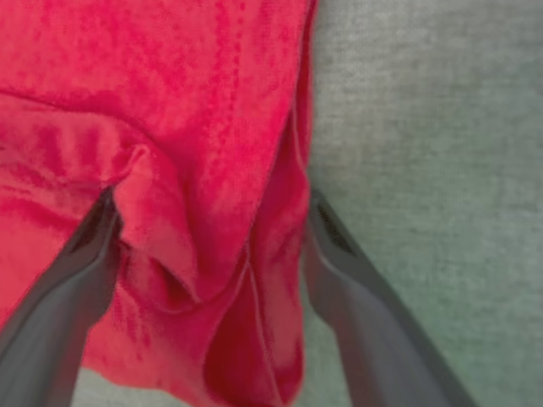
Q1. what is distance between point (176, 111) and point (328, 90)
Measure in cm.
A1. 3.3 centimetres

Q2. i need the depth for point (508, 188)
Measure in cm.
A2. 8.9 centimetres

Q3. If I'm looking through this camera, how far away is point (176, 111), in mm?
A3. 89 millimetres

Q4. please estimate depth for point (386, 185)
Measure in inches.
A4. 3.6 inches

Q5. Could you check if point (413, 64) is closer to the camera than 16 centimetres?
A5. Yep

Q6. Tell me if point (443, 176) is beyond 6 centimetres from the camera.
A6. Yep

